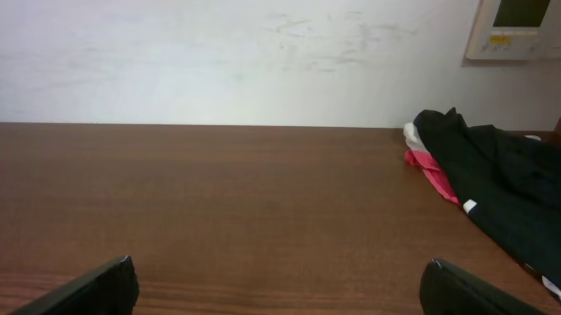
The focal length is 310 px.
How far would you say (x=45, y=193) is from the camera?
0.415m

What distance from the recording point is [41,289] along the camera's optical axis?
0.931 ft

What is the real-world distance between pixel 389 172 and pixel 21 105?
0.718 m

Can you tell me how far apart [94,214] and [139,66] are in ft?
1.035

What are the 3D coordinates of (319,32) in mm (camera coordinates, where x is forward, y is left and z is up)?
(548, -70, 224)

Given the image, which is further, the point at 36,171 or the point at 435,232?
the point at 36,171

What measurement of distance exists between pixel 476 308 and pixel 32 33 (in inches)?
28.86

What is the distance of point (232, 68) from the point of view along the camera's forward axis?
577mm

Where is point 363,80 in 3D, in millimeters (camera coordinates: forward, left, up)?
(588, -160, 148)

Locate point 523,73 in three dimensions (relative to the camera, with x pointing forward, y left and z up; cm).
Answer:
(58.4, -46.7, 16.1)

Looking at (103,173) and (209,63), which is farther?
(209,63)

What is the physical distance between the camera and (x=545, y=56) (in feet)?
1.850

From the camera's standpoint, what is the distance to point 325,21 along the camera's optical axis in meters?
0.539

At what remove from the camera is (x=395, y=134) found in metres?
0.599

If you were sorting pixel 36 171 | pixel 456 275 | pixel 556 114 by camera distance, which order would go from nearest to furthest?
1. pixel 456 275
2. pixel 36 171
3. pixel 556 114

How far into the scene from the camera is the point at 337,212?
0.390 metres

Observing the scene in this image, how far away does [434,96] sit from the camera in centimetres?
60.3

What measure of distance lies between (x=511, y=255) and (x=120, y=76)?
667 millimetres

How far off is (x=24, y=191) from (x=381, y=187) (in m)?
0.504

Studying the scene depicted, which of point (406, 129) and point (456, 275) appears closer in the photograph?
point (456, 275)

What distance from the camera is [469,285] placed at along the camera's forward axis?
7.3 centimetres

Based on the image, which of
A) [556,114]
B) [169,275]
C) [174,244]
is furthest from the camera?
[556,114]

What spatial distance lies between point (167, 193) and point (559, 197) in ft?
1.636
